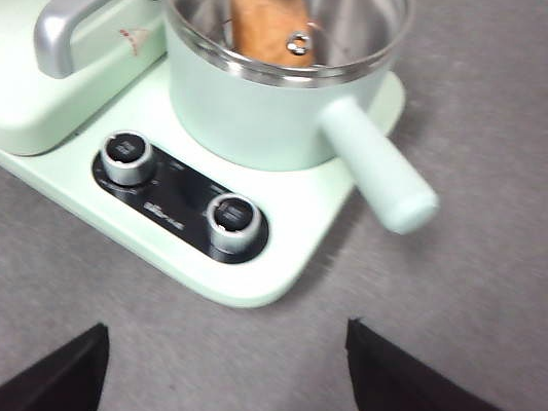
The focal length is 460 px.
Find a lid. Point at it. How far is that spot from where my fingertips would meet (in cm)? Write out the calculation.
Where the fingertips would meet: at (230, 337), depth ≈ 12.3 cm
Lid: at (277, 33), depth ≈ 29.5 cm
Forward = object depth − fingertip depth = 29.5 − 12.3 = 17.2 cm
Right of the fingertips ≈ 3.1 cm
Down from the fingertips ≈ -15.2 cm
Distance = √(forward² + right² + down²) = √(17.2² + 3.1² + (-15.2)²) = 23.2 cm
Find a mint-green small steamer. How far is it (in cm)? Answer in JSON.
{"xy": [263, 115], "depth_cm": 28.6}
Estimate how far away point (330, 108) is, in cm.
28.0
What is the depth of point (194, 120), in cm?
32.4
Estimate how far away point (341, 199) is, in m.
0.324
